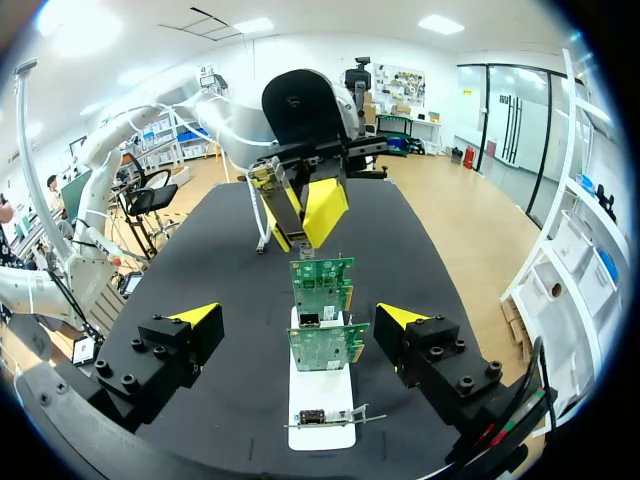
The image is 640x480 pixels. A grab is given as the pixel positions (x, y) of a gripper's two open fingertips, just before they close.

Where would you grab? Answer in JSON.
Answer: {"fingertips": [[283, 340], [369, 341]]}

